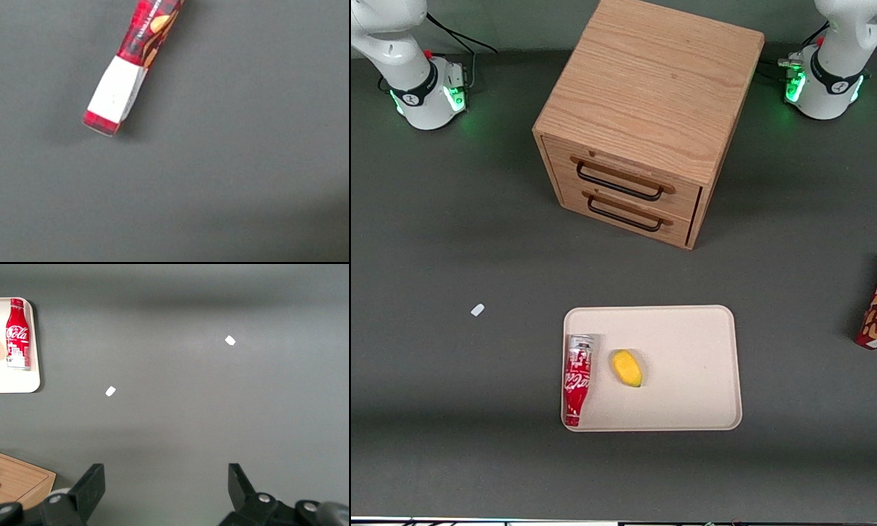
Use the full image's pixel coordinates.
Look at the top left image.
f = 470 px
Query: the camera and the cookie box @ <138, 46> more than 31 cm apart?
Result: Yep.
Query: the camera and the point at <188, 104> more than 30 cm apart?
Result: Yep.
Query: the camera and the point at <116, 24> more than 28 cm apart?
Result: Yep.
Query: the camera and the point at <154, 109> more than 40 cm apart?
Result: Yep.
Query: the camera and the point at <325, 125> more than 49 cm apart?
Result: Yep.
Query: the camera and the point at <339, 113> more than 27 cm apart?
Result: Yep.
